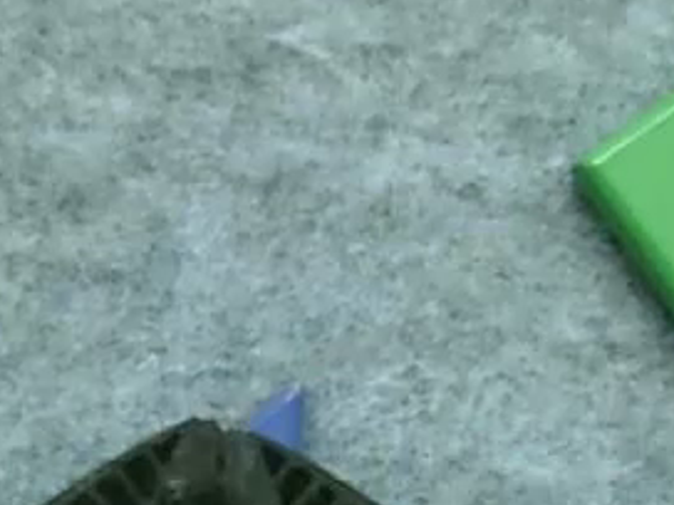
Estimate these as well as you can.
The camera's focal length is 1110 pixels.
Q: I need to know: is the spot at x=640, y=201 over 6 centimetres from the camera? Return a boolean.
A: True
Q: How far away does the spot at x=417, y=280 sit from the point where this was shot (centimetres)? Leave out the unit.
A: 14.5
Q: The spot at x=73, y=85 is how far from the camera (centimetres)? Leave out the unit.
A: 14.4
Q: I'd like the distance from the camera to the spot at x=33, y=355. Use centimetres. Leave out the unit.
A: 14.3
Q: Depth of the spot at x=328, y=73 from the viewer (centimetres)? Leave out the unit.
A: 14.5
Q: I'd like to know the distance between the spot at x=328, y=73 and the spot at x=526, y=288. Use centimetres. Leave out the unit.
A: 3.8
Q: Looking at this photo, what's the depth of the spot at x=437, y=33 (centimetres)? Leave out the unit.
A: 14.5
